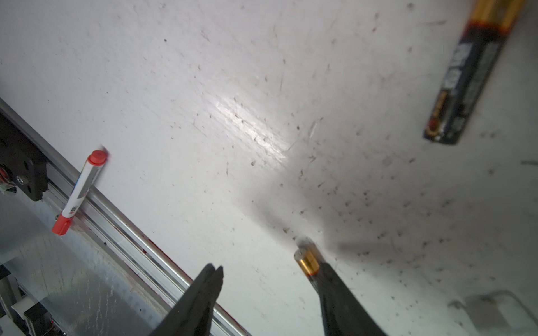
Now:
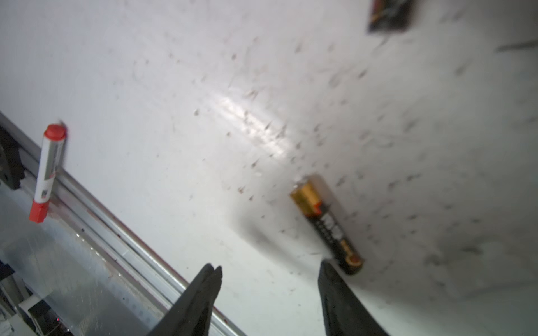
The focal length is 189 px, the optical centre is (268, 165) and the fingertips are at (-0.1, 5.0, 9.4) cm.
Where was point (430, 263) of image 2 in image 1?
[452, 307]
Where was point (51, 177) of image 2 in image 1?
[84, 195]
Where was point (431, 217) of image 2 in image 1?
[456, 271]
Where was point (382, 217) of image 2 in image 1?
[414, 267]
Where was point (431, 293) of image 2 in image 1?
[449, 329]
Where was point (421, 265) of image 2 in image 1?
[443, 307]
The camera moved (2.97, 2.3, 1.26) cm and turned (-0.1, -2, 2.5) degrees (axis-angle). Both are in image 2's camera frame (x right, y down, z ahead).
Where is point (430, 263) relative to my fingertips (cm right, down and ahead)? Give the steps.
Match in image 1: (452, 307)
Lens distortion: small
With the camera's turn undone = (452, 307) rotated by (0.1, 2, -2.5) degrees = (471, 303)
Shift in x = 471 - 430 = 41 px
Pixels from centre = 471 - 268 = 203 px
Depth = (focal length * move right - pixels from centre * move ahead) / shift = (189 * 2.97 - 203 * 1.26) / 41 = (561.33 - 255.78) / 41 = 305.55 / 41 = 7.5 cm
Right of the camera ~ 6.5 cm
Down from the camera ~ 3.7 cm
From the fingertips = (right, down, depth) - fingertips = (6.5, 3.7, 7.5) - (-0.1, 5.0, 9.4) = (6.6, -1.3, -1.9) cm
If I closed now, would that point be between the fingertips? no
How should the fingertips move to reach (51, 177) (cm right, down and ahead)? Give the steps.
Match in image 1: (84, 195)
Lens distortion: small
With the camera's turn undone = (84, 195) rotated by (0.1, 2, -2.5) degrees = (98, 201)
Shift in x = 98 - 51 = 47 px
Pixels from centre = 98 - 268 = -170 px
Depth = (focal length * move right - pixels from centre * move ahead) / shift = (189 * 2.97 - (-170) * 1.26) / 47 = (561.33 - (-214.2)) / 47 = 775.53 / 47 = 16.5 cm
Right of the camera = (x - centre x) * depth / focal length = (51 - 268) * 16.5 / 189 = -18.9 cm
Down from the camera = (y - centre y) * depth / focal length = (177 - 165) * 16.5 / 189 = 1.0 cm
From the fingertips = (right, down, depth) - fingertips = (-18.9, 1.0, 16.5) - (-0.1, 5.0, 9.4) = (-18.8, -4.0, 7.1) cm
If I closed now, would that point be between the fingertips? no
